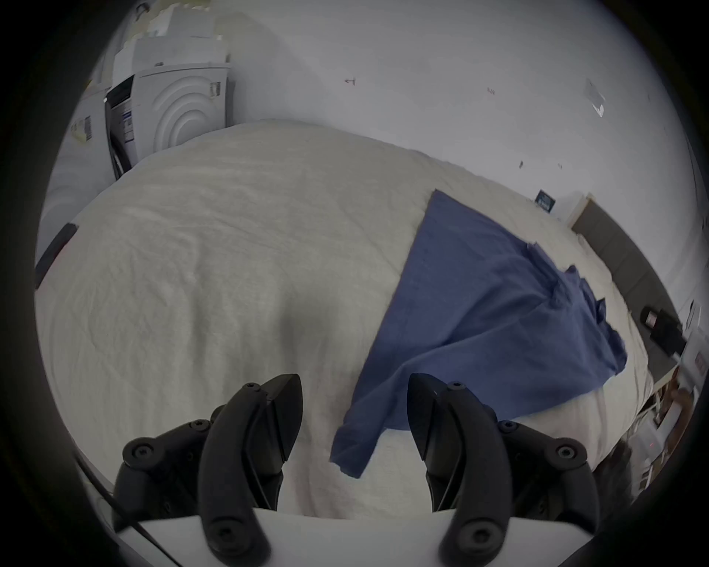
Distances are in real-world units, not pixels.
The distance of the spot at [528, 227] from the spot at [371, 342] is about 66.4 cm.
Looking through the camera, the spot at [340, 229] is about 25.2 cm away.
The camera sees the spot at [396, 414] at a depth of 12.7 cm.
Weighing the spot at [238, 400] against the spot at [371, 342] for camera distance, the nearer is the spot at [238, 400].
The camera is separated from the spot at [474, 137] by 76.5 cm.
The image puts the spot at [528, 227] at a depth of 49.5 cm.
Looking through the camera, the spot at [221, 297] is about 15.9 cm away.
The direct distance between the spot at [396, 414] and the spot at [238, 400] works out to 10.8 cm.
